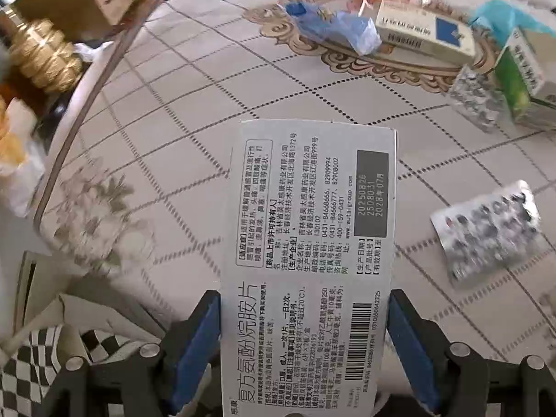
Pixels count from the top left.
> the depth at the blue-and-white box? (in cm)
26.5
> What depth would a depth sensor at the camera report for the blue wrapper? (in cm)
25.5
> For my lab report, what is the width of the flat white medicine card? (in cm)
6.7
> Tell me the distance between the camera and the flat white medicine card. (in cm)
10.6
